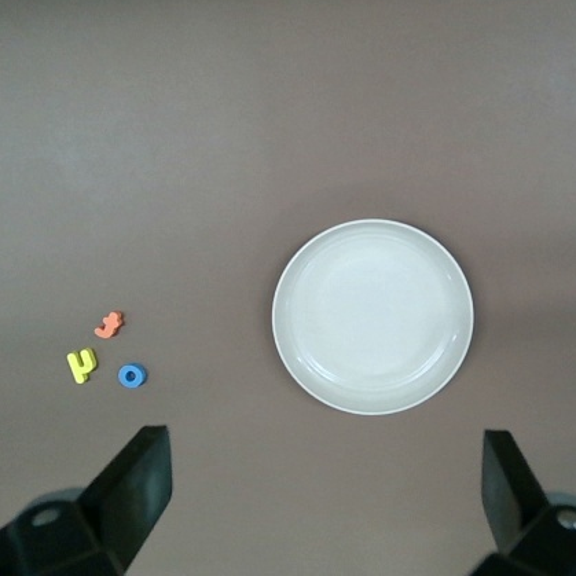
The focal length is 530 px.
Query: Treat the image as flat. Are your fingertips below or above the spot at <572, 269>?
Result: below
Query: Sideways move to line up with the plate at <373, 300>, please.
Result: right: 2.1 cm
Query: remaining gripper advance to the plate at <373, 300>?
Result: about 37.4 cm
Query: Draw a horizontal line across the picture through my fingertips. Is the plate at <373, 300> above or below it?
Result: above
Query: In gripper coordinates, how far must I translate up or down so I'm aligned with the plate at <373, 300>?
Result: down: 3.6 cm
